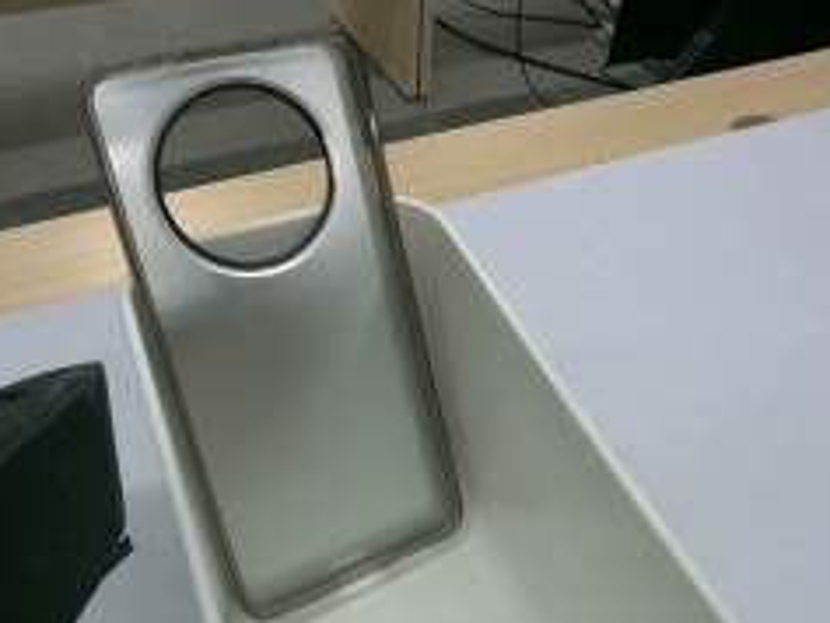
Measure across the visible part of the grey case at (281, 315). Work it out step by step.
True size ~ 16.3 cm
Opposite edges: (219, 57), (344, 577)
Apparent size = sqrt((344 - 219)**2 + (577 - 57)**2) = 535 px
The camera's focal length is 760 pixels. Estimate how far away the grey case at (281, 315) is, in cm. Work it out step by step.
Distance from the camera = focal length * true size / apparent size = 760 * 16.3 / 535 = 23.2 cm
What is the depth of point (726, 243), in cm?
38.8
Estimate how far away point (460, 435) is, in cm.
26.2
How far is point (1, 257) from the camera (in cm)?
40.3
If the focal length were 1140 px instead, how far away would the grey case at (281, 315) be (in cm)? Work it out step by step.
Distance from the camera = focal length * true size / apparent size = 1140 * 16.3 / 535 = 34.7 cm
